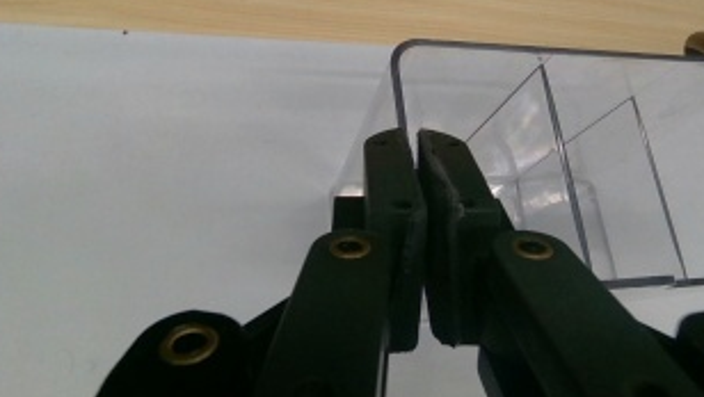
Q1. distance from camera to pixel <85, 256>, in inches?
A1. 7in

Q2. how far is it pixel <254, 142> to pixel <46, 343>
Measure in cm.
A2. 10cm

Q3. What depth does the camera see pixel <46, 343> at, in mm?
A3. 177mm

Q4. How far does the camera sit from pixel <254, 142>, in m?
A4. 0.21m

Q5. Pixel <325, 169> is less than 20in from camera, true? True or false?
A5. True

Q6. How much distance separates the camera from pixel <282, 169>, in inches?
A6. 8in

